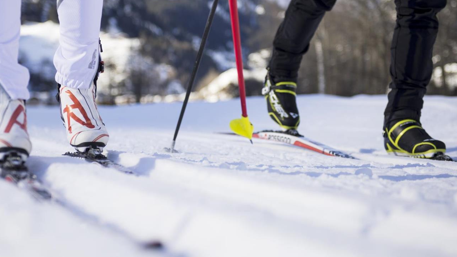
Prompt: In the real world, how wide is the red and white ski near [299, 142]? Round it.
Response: 5 cm

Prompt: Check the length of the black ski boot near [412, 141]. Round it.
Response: 26 cm

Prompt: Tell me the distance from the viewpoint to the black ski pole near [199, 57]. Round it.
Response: 165 cm

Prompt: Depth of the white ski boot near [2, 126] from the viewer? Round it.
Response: 103 cm

